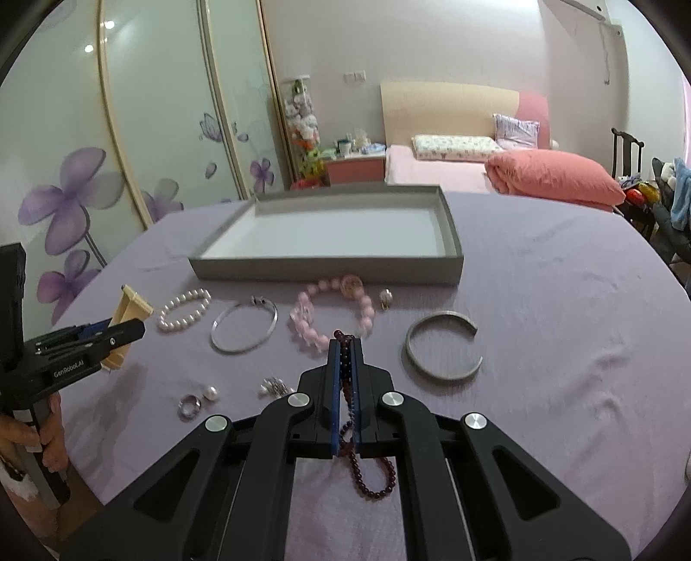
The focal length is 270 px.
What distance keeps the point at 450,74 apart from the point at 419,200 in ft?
6.671

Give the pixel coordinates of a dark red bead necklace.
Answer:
[367, 471]

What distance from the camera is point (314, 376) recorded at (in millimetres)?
91

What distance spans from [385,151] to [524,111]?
50.98 inches

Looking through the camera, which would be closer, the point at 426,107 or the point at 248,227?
the point at 248,227

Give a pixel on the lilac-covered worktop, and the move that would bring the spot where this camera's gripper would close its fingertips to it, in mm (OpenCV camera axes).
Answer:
(562, 324), offset (203, 5, 57)

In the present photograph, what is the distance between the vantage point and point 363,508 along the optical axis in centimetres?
11.3

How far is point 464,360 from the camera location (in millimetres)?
185

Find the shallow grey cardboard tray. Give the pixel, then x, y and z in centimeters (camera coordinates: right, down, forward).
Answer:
(324, 268), at (-2.0, -1.2, 26.5)

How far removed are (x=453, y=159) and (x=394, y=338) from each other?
68.39 inches

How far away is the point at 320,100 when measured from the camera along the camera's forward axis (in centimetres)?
186.5

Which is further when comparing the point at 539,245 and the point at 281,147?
the point at 281,147

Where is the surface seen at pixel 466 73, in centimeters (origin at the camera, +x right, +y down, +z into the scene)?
(97.2, -166.2, 148.5)

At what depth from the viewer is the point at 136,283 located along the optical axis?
1.146 feet

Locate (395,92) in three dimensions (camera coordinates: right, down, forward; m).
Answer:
(0.398, -1.479, 1.700)

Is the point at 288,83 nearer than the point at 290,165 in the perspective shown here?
Yes

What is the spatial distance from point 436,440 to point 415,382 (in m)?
0.129

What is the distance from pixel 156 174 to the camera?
2.962 ft

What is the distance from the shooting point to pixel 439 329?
0.699 ft

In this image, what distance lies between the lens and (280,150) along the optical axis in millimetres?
2051
